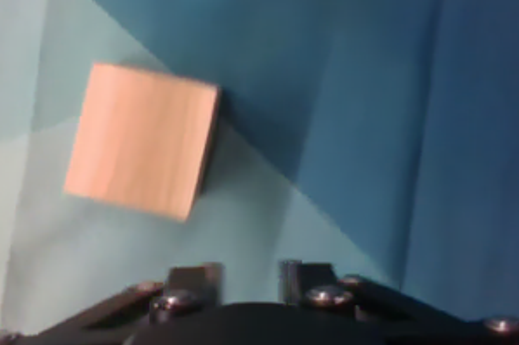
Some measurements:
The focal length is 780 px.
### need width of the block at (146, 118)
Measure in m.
0.058 metres

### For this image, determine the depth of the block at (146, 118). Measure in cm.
35.1 centimetres

